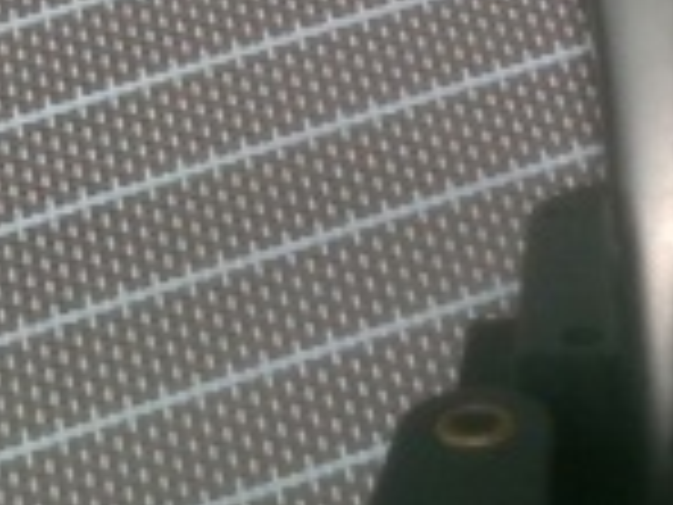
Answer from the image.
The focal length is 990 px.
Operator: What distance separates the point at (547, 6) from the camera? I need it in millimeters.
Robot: 113
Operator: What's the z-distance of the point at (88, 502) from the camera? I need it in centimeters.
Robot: 11.6
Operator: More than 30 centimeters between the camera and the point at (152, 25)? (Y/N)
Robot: N.
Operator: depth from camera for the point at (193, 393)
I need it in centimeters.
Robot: 11.6
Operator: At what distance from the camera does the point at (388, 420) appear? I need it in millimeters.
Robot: 110
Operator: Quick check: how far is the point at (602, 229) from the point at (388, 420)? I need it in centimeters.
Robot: 3.5
